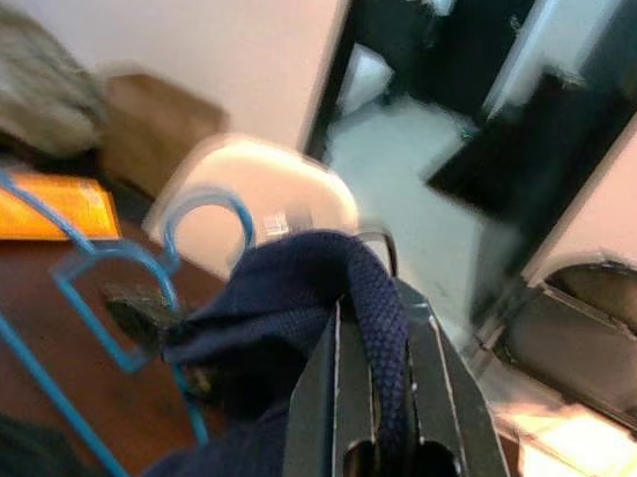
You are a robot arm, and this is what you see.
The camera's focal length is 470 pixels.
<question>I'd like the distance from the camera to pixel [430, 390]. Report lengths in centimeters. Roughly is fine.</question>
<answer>7 cm or so.</answer>
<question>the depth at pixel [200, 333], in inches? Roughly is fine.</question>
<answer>5 in or so.</answer>
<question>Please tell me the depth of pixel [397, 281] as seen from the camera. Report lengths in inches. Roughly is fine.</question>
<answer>Approximately 3 in.</answer>
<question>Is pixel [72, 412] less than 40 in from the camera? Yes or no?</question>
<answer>Yes</answer>
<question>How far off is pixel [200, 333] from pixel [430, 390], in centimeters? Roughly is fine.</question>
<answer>It's about 8 cm.</answer>
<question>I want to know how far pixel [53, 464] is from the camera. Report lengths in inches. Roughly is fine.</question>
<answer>I'd say 14 in.</answer>
